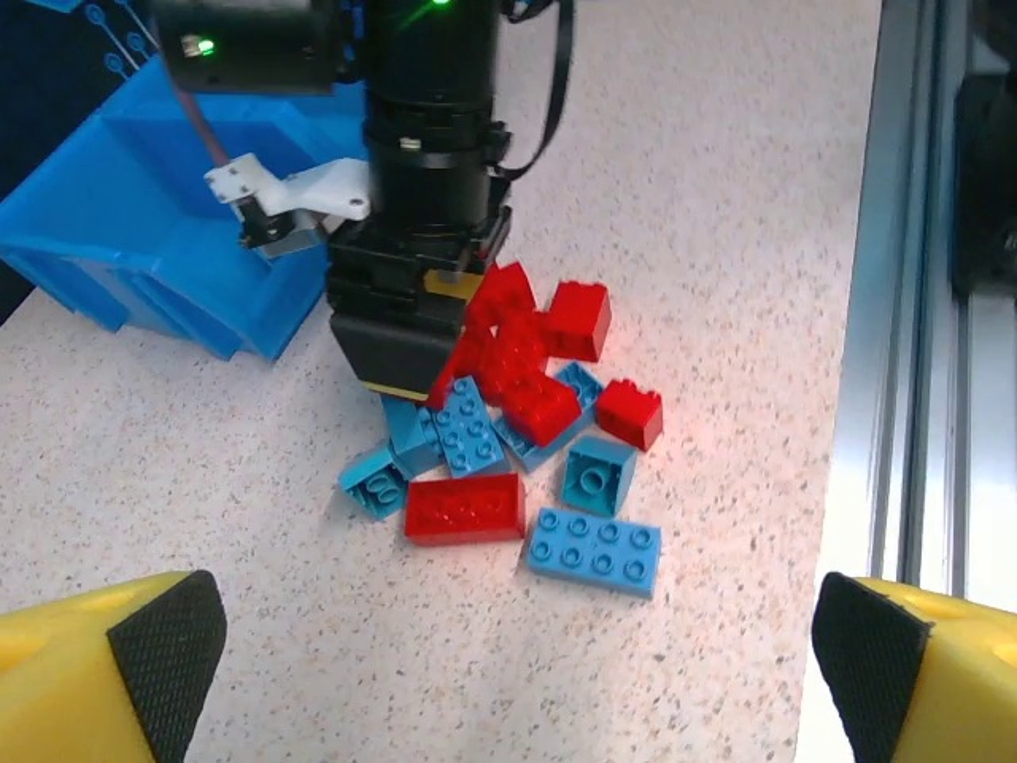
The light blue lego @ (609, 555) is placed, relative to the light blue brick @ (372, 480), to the right in this shot.
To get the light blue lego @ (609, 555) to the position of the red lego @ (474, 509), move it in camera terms 6.8 cm to the left, 1.6 cm up and 3.3 cm forward.
